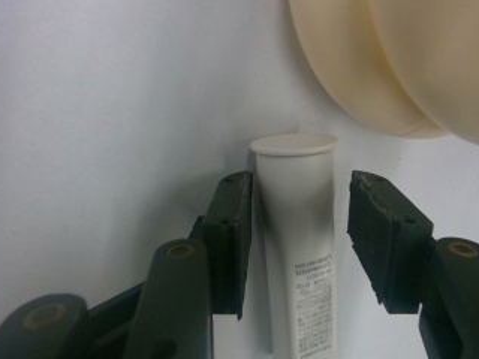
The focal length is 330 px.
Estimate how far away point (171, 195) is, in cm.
10.0
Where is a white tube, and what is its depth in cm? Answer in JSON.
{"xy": [295, 156], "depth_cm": 7.8}
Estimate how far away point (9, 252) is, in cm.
8.5
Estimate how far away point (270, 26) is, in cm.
10.2
